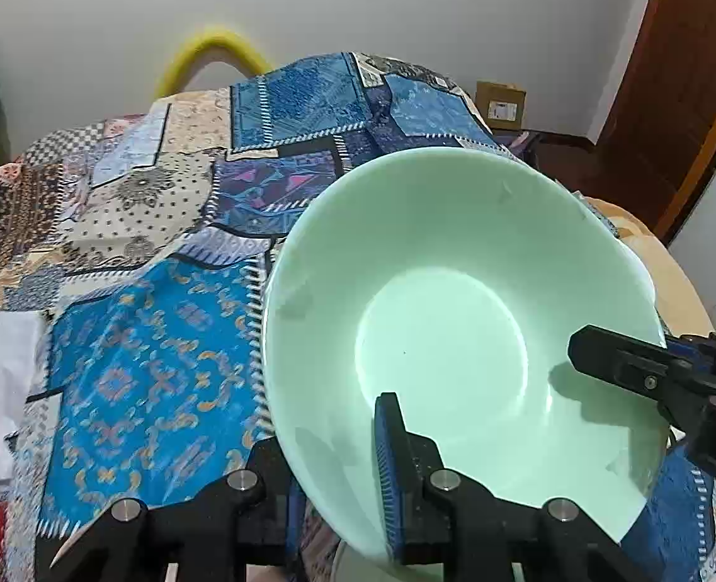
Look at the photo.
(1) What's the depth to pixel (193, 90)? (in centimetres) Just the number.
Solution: 127.2
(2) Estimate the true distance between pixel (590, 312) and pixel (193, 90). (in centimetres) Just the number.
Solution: 156.7
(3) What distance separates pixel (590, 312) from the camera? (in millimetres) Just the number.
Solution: 146
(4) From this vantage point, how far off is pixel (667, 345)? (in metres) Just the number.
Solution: 0.123
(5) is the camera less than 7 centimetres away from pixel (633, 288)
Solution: no
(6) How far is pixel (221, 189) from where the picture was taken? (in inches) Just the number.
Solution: 19.3
